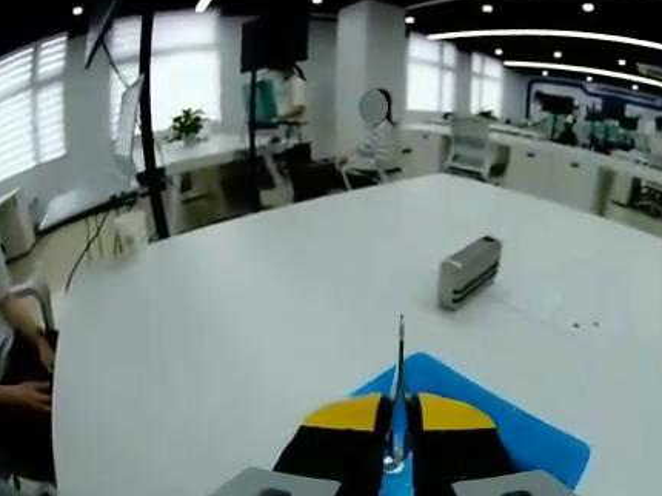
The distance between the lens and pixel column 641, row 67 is 2.61 m.
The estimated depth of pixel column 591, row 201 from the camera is 1.85 m.
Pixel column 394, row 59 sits 3.82 m from the camera.
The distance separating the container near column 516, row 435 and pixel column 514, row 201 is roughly 0.78 m.
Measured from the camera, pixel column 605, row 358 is 0.26 m away.
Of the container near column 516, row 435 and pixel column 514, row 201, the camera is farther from pixel column 514, row 201.
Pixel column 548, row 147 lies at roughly 2.09 m from the camera.
